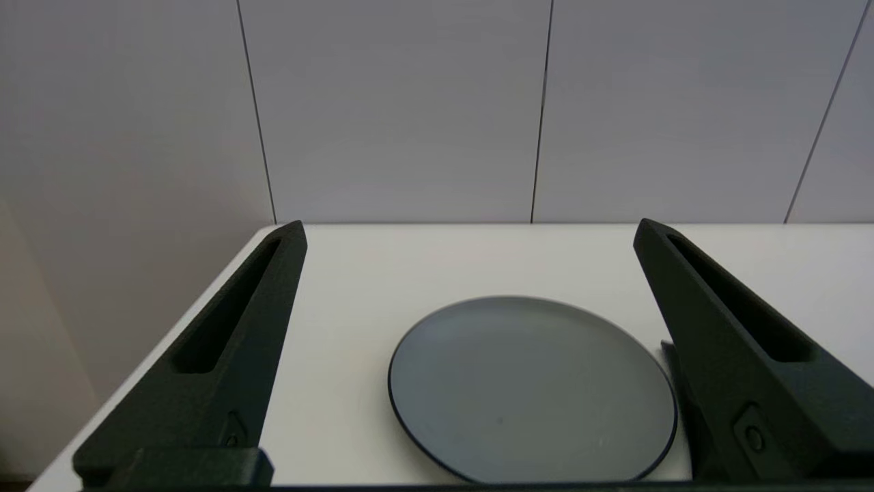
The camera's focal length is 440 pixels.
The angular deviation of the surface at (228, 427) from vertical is 0°.
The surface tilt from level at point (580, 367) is 7°.
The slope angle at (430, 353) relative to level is 17°.
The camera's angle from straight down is 64°.
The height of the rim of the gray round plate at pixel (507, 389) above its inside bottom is 17 mm.
